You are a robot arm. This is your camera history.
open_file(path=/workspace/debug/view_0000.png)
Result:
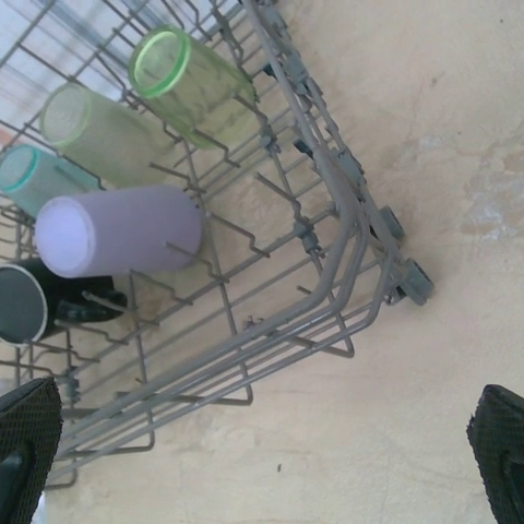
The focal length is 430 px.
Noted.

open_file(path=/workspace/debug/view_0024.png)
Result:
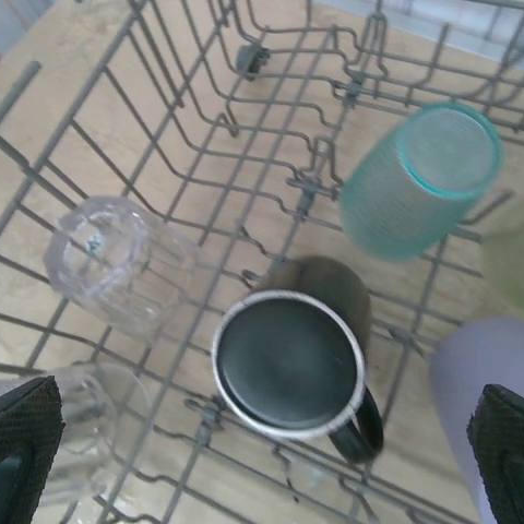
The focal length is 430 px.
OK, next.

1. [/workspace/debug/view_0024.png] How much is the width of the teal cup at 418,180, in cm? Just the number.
6.2
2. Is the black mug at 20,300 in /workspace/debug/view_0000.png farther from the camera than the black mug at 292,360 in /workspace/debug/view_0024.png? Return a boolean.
true
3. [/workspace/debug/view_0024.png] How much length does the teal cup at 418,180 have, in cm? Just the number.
11.0
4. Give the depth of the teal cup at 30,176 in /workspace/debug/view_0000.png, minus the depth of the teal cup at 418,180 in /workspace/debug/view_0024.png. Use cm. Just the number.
19.8
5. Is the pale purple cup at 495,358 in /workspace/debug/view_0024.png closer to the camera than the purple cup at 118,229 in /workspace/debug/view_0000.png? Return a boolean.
true
